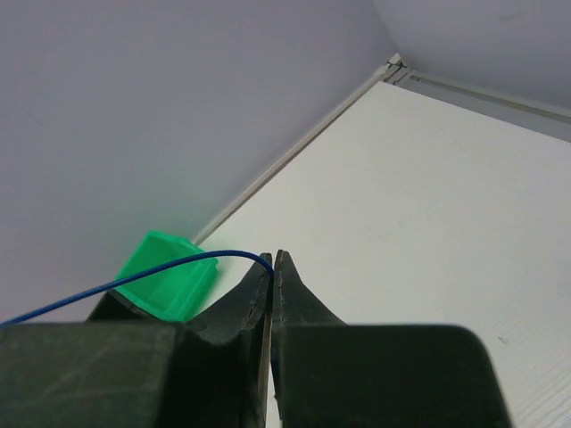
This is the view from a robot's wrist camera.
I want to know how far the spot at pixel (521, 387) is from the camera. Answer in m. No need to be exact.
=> 0.26 m.
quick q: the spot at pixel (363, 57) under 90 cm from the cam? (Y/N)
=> Y.
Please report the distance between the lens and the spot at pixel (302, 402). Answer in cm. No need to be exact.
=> 3 cm.
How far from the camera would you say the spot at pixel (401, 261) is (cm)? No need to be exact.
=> 39 cm.
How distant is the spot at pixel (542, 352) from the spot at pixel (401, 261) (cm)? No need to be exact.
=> 15 cm.
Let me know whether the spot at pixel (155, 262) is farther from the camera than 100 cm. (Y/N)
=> N.
